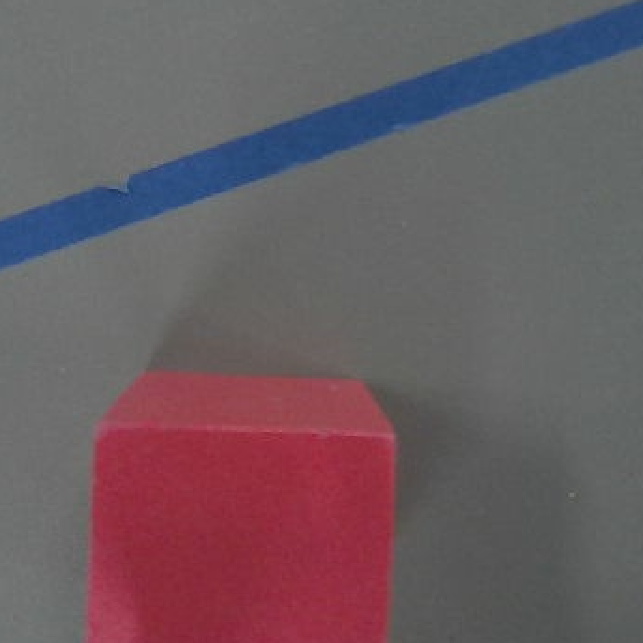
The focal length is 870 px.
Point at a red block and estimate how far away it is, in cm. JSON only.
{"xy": [240, 556], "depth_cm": 14.1}
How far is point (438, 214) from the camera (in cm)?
19.3
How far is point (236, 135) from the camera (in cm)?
18.8
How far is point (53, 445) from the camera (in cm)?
18.8
